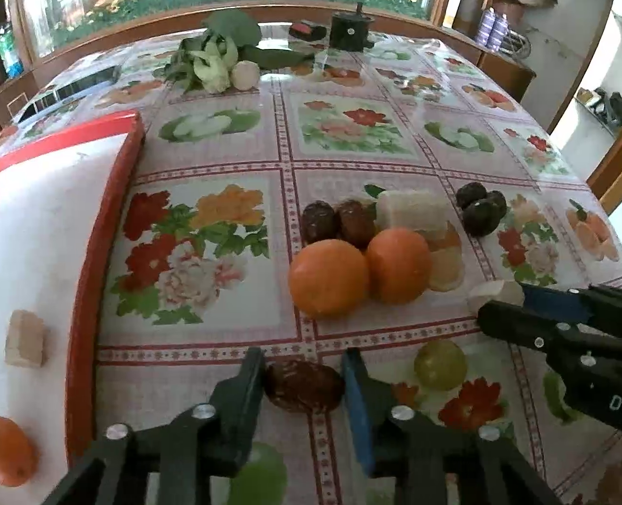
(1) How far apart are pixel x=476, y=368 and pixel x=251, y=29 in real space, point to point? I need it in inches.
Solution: ~17.1 inches
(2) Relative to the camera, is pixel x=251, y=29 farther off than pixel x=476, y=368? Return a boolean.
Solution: true
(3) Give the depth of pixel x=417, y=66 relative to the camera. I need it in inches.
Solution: ~14.5 inches
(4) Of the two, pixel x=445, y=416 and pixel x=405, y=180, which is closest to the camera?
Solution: pixel x=445, y=416
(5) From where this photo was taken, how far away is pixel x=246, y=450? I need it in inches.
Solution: ~2.7 inches
